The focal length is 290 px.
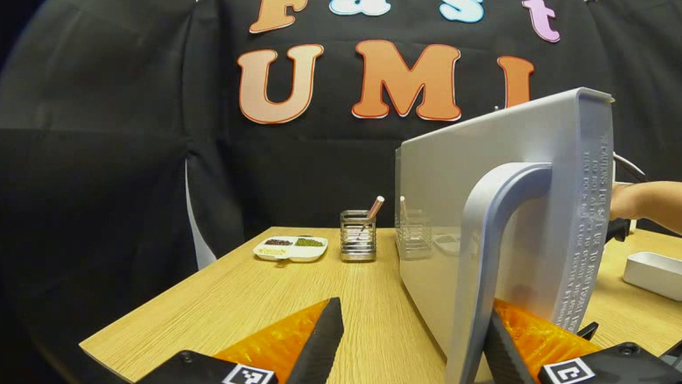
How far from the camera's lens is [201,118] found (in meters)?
0.95

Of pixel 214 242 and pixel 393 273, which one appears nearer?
pixel 393 273

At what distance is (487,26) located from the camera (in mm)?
829

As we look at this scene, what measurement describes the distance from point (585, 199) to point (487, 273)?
0.06m

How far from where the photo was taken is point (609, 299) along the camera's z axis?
0.24 m

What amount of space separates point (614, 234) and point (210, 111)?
1196 mm

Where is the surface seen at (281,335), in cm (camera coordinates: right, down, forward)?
(-3.0, 7.1, 10.9)

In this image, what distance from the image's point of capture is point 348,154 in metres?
0.93

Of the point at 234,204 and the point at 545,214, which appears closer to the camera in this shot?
the point at 545,214

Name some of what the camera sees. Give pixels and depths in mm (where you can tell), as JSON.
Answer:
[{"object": "wire holder", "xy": [357, 235]}, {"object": "small divided dish", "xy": [291, 248], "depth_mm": 636}, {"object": "white rectangular tray", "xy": [663, 274]}, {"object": "swung-open grey microwave door", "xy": [486, 186]}, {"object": "wooden bench", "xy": [363, 354], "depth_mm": 250}]

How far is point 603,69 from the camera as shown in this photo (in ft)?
2.51

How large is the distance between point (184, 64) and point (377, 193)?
964 mm

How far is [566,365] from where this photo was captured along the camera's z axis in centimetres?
5.3

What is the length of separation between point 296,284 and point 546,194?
0.43 m

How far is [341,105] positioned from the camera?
90.6 cm

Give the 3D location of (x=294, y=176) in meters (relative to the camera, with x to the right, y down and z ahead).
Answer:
(-0.163, -0.060, 0.962)

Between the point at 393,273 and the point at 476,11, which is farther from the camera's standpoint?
the point at 476,11

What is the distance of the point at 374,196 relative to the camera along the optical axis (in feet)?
3.12
